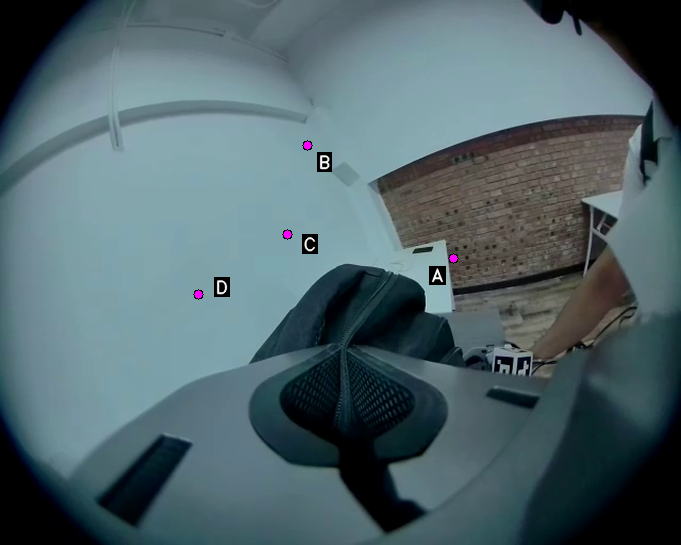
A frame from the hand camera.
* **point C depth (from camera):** 76cm
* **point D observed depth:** 43cm
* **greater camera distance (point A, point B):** point A
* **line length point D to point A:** 186cm
